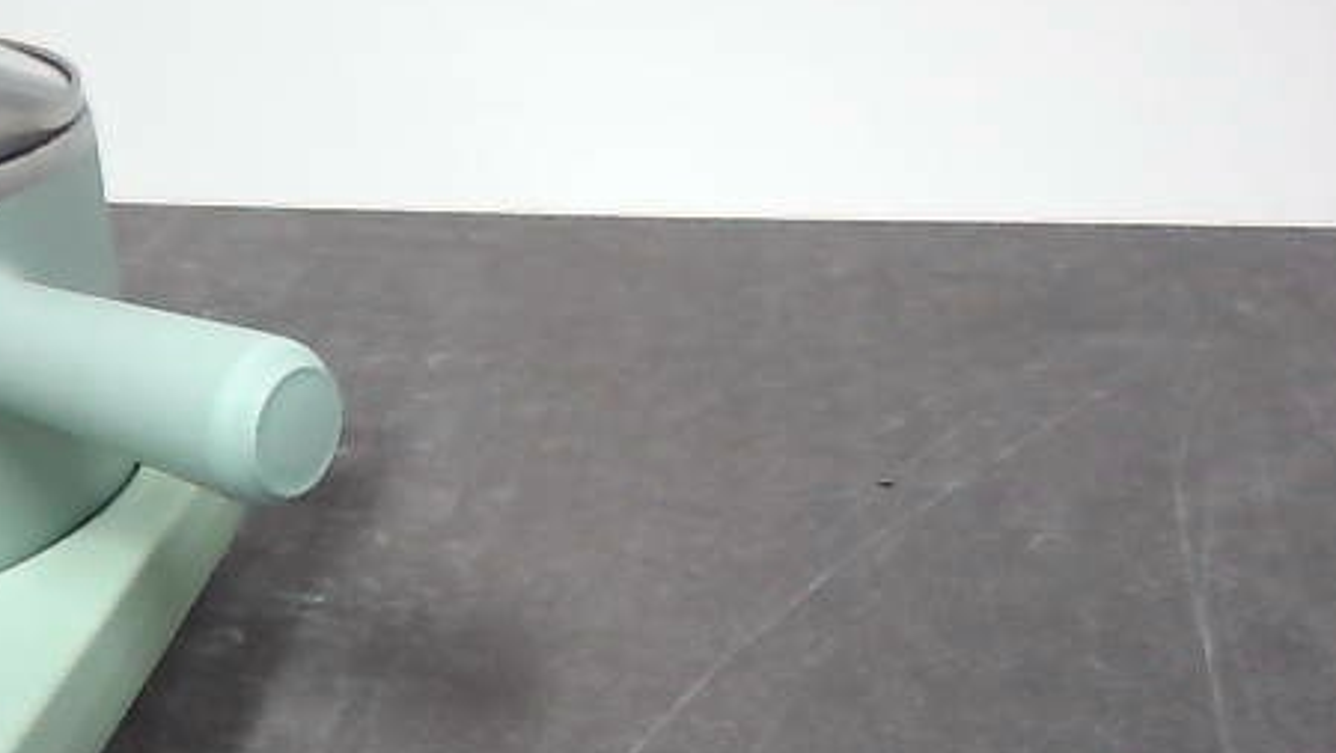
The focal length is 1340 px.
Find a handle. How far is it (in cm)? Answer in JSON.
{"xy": [230, 406], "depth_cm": 24.0}
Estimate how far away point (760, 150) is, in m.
0.69
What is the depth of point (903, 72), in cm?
66.8
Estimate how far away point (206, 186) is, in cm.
73.7
